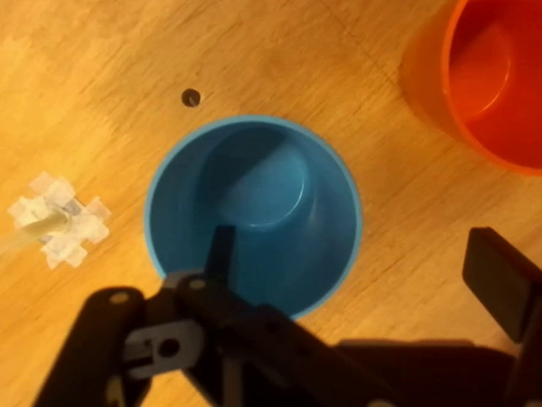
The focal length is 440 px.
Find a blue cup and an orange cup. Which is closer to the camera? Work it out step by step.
Blue cup: at (250, 175), depth ≈ 24.0 cm
Orange cup: at (527, 66), depth ≈ 21.3 cm
Comparison: 21.3 < 24.0
Closer to the camera: orange cup
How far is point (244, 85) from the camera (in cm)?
23.2
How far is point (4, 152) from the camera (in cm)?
24.2
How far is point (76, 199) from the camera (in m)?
0.247
